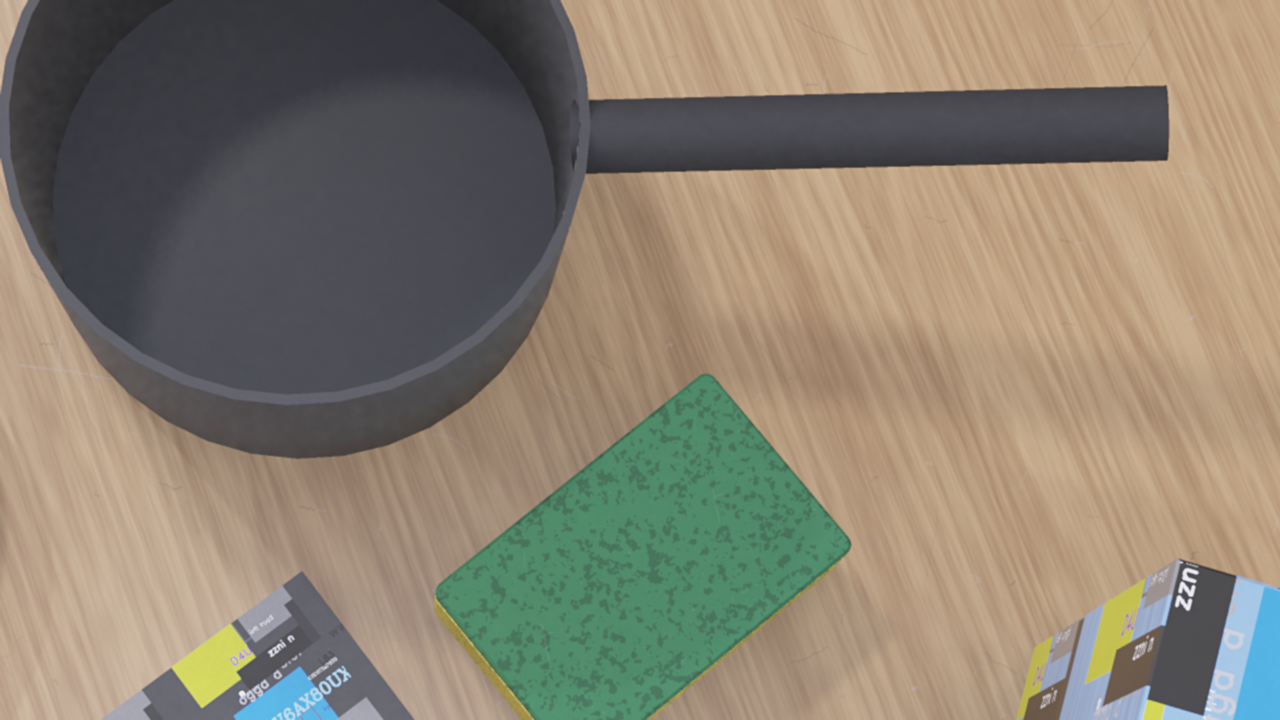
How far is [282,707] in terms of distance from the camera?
2.966 feet

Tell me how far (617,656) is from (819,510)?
0.076m

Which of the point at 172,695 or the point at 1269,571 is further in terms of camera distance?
the point at 1269,571

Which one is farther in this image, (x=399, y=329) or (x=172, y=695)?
(x=399, y=329)

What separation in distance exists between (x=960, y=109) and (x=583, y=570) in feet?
0.584

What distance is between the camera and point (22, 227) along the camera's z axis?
0.868 m

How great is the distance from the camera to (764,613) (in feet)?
3.013

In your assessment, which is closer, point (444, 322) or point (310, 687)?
point (310, 687)

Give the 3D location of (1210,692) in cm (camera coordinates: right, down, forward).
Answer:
(14.5, 8.4, 77.6)

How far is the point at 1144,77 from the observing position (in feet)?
3.298

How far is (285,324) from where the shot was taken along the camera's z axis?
0.961m

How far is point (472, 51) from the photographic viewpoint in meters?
0.985

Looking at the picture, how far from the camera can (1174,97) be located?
100.5 centimetres

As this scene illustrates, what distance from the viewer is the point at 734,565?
3.021 ft

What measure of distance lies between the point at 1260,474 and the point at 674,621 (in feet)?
0.666

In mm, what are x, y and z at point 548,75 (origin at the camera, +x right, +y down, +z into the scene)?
(-28, -87, 940)

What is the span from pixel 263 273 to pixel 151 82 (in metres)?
0.072
